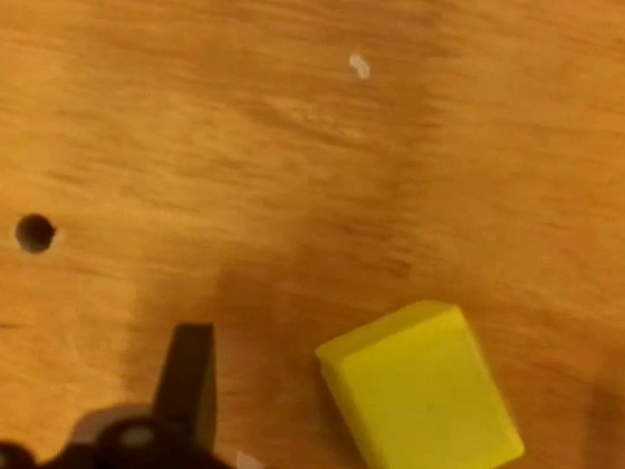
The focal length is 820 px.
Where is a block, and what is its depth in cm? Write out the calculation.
Pixel: (424, 405)
Endpoints: (351, 432), (489, 369)
Size in pixels = √((489 − 351)² + (432 − 369)²) = 152 px
True size ≈ 3.1 cm
Distance = focal length × true size / size in pixels = 820 × 3.1 / 152 = 16.7 cm
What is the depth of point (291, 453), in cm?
19.2
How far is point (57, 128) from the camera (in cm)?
18.8
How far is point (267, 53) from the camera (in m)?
0.183
